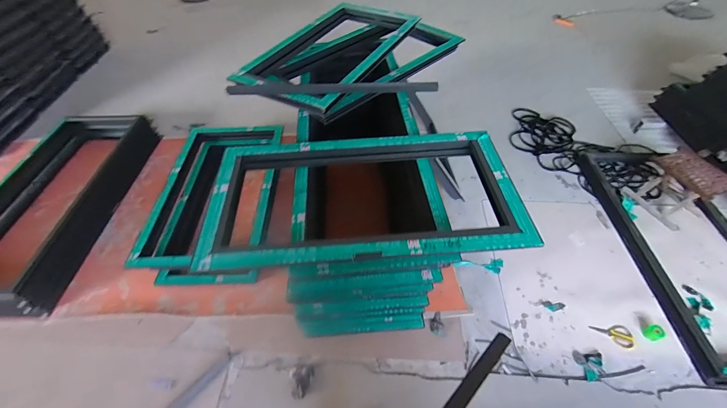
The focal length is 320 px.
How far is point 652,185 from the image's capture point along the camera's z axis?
1.997 metres

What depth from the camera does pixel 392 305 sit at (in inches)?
46.40

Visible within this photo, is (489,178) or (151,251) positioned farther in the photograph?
(151,251)

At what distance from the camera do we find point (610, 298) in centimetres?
153.9

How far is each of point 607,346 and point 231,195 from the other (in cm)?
165.8

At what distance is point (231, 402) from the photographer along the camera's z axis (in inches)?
49.54

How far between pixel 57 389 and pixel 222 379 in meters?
0.640

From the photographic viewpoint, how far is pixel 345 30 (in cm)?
175.2

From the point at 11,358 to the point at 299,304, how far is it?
1298 mm

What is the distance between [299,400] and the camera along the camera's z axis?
1255 millimetres

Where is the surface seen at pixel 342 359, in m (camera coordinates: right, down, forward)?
(-0.091, 0.667, 1.365)

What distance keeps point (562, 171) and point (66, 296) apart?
2927mm

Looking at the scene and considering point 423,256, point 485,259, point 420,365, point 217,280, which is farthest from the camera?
point 485,259

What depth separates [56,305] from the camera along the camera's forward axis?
150.3 centimetres

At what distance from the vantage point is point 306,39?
167.4 cm

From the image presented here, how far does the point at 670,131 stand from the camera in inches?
83.72

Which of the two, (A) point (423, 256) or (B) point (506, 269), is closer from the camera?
(A) point (423, 256)

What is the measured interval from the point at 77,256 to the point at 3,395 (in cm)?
61.6

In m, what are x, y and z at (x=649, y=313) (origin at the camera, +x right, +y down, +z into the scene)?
(1.330, 0.513, 1.483)

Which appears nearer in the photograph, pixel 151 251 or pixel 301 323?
pixel 301 323

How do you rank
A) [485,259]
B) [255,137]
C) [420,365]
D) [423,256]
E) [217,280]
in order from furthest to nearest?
[255,137]
[485,259]
[217,280]
[420,365]
[423,256]

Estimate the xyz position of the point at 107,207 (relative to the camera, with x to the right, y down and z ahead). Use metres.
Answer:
(-1.477, 0.019, 1.840)

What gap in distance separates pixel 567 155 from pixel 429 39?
1.301 m
